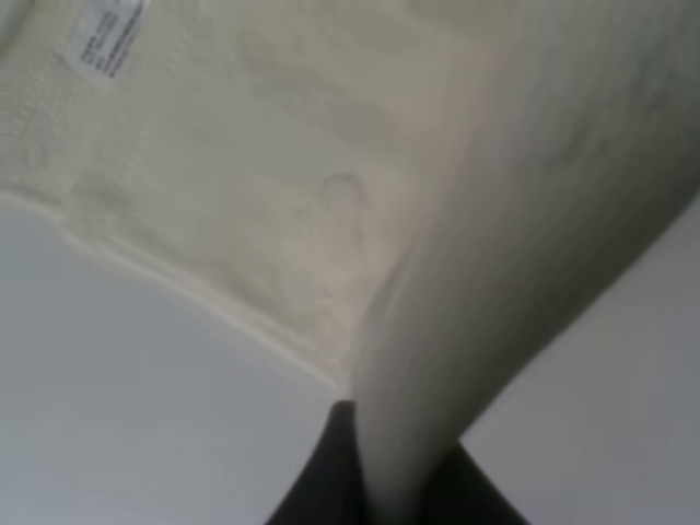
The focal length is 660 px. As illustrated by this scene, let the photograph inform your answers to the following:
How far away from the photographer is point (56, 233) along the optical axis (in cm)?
19.4

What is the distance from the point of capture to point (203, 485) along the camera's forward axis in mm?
194

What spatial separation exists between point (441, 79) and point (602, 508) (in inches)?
5.13

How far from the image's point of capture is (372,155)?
0.19 metres

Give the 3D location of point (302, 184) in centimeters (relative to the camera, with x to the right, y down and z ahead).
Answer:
(-1.3, -2.1, 18.9)

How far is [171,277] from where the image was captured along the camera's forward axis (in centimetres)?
19.2

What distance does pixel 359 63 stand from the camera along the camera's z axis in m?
0.18

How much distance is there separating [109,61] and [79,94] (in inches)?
0.51

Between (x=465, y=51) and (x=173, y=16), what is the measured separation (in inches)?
3.22

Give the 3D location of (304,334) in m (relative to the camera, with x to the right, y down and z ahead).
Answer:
(-0.013, 0.022, 0.192)

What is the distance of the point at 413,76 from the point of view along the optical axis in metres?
0.18

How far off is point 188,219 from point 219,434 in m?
0.06

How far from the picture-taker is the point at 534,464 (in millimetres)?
194

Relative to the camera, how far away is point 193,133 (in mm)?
189

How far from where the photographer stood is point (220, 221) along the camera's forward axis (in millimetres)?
190

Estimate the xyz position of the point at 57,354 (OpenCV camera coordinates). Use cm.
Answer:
(-8.5, 2.8, 19.6)

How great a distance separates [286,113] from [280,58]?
15 millimetres
